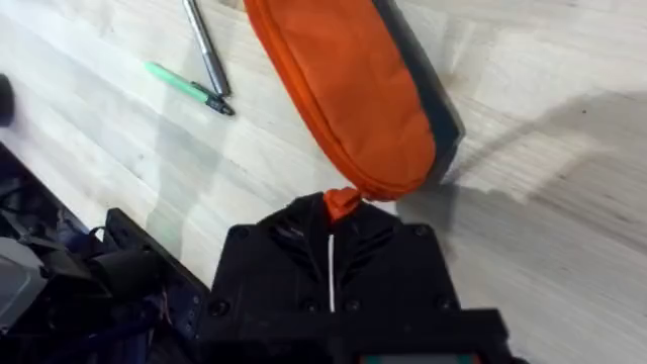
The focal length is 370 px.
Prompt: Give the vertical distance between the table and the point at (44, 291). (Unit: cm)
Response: 13.5

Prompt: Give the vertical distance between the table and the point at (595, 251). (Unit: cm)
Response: 0.0

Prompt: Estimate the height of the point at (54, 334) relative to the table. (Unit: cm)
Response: 12.5

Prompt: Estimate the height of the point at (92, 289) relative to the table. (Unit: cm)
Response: 9.3

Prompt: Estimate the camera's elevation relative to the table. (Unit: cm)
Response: 26.6

